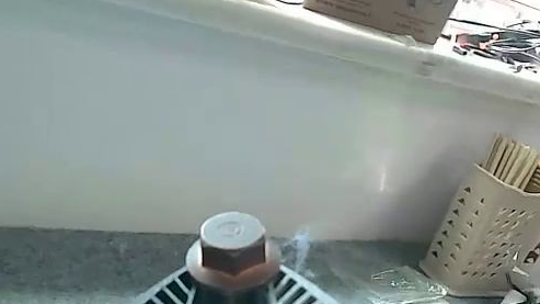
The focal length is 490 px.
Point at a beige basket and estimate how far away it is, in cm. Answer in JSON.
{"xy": [494, 223], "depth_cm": 57.7}
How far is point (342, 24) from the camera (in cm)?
50.5
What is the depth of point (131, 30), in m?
0.440
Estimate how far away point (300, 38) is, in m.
0.475
